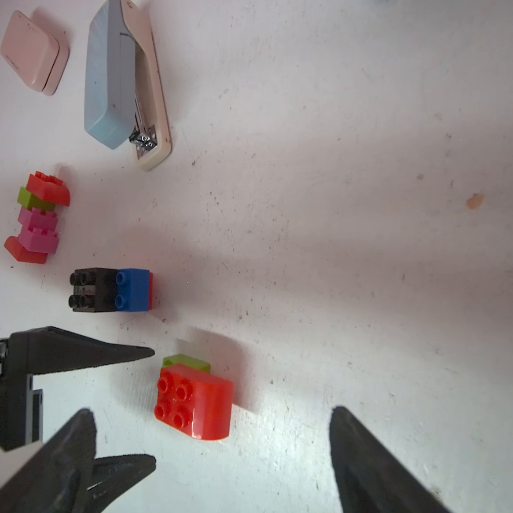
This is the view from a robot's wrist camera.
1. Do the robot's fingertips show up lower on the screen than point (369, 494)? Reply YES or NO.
NO
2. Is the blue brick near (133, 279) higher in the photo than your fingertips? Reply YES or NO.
YES
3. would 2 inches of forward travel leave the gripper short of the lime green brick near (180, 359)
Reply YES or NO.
YES
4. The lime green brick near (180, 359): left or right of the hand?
left
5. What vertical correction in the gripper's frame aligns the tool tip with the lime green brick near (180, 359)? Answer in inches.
down 3.4 inches
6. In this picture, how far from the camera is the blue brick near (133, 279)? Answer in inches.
9.2 inches
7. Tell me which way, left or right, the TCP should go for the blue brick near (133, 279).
left
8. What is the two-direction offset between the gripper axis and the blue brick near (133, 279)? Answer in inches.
left 2.6 inches and down 1.2 inches
